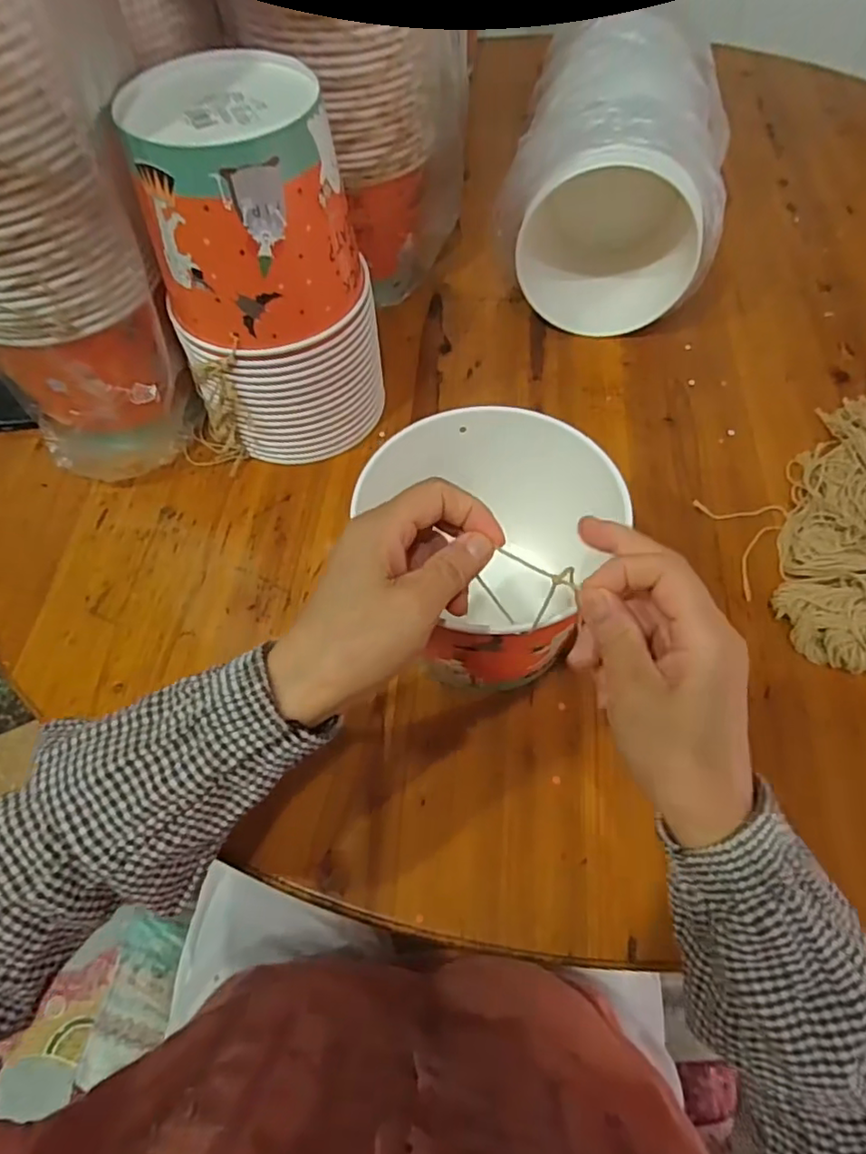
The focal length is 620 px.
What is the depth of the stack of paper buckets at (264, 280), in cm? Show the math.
Opposite edges: (200, 52), (319, 460)
True size ≈ 34.0 cm
Size in the image = sqrt((319 - 200)^2 + (460 - 52)^2) = 425 px
Distance = focal length * true size / size in the image = 620 * 34.0 / 425 = 49.6 cm
